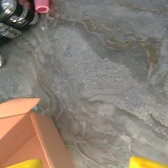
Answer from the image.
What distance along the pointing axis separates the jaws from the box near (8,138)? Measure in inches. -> About 5.9 inches
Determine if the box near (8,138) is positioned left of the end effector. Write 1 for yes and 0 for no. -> 1
